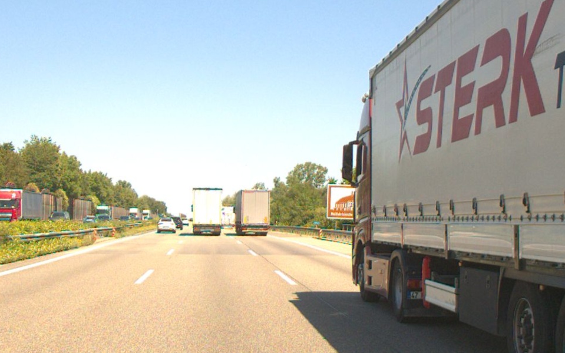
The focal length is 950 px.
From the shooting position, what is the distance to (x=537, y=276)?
8933mm

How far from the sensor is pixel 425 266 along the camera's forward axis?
42.7ft

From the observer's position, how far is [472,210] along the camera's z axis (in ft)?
34.9

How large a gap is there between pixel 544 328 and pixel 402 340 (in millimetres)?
3947

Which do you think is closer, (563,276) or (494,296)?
(563,276)

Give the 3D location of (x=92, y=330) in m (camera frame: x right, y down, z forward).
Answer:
(-2.58, 1.99, 12.77)

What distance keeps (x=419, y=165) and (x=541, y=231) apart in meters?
4.87

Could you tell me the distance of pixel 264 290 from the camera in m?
20.3

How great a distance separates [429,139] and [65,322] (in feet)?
19.3

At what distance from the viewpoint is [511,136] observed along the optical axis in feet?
30.1

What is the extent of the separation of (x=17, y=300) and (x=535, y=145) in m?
11.7

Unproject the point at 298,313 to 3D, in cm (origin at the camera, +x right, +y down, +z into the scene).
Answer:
(26, 214, 1559)

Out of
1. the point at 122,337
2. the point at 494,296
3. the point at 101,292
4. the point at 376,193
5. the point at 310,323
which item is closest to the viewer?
the point at 494,296

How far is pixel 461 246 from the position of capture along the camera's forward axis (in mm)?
11019

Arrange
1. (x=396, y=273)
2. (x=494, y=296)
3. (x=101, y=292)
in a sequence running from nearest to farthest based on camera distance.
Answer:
(x=494, y=296)
(x=396, y=273)
(x=101, y=292)

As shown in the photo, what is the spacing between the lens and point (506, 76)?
9.28m

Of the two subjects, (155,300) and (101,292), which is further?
(101,292)

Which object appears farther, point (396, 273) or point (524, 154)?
point (396, 273)

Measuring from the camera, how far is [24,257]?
34.1 meters

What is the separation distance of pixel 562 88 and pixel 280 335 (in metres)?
5.83

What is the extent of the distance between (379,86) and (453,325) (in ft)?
17.9

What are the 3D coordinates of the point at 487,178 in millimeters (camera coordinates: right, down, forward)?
(2120, 22, 9971)

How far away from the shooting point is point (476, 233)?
10.2 meters
